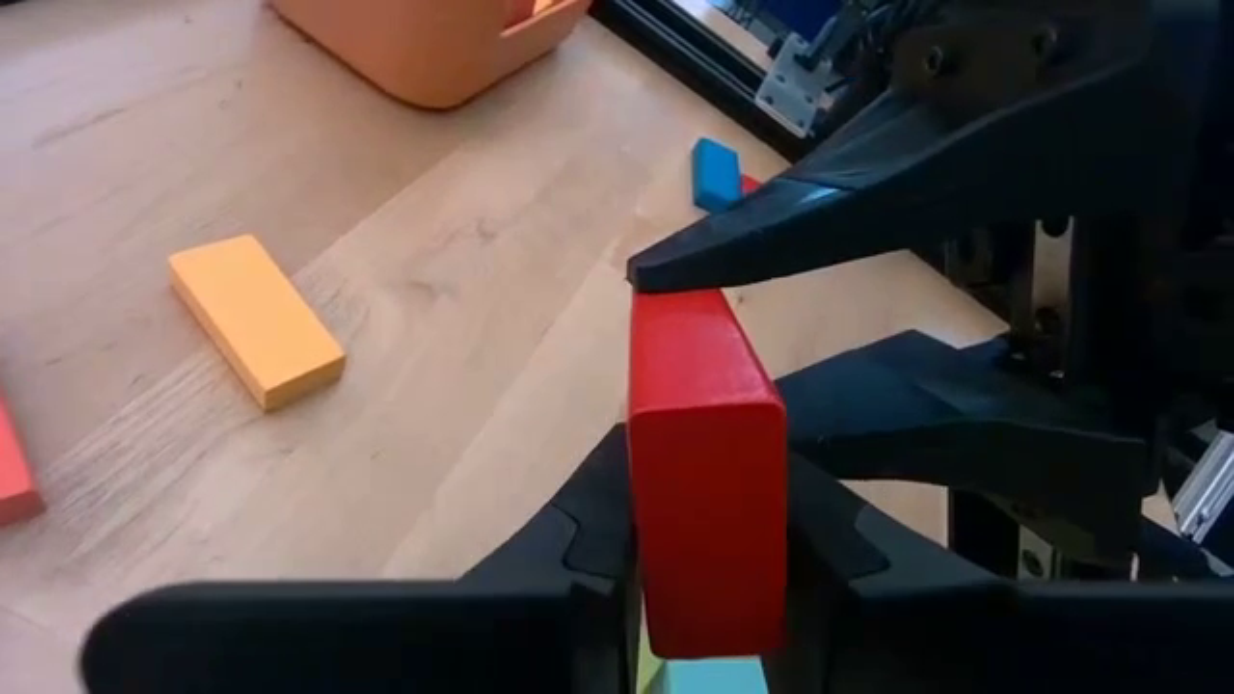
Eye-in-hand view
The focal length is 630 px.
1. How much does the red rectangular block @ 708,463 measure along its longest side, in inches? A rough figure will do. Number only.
2
